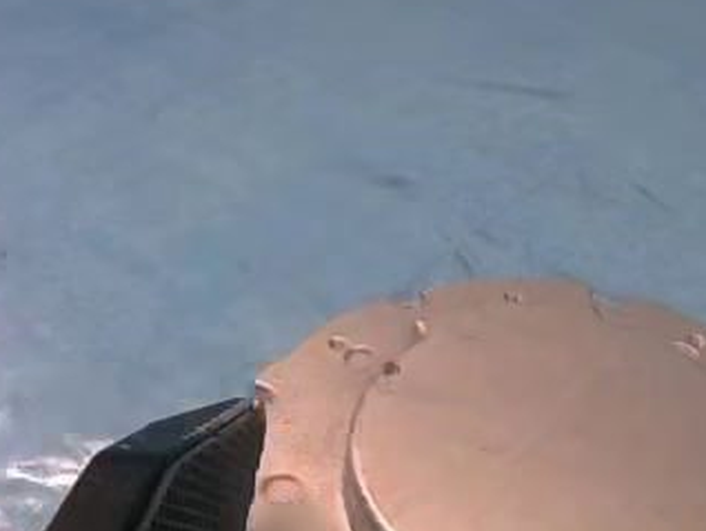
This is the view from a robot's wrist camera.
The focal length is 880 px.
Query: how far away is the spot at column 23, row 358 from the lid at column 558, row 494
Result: It comes to 157 mm.
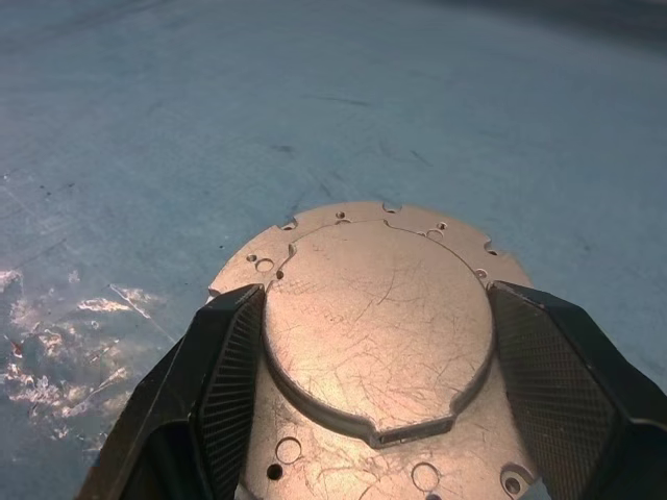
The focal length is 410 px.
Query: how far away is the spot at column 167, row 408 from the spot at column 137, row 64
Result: It comes to 287 mm.
